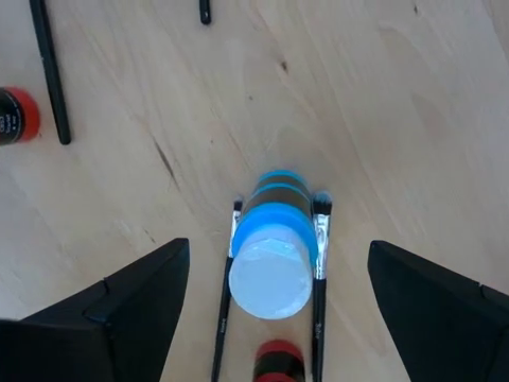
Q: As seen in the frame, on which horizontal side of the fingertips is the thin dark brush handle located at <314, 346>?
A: right
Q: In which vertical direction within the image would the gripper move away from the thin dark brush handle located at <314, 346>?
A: up
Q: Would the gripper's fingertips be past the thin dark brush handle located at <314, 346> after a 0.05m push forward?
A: no
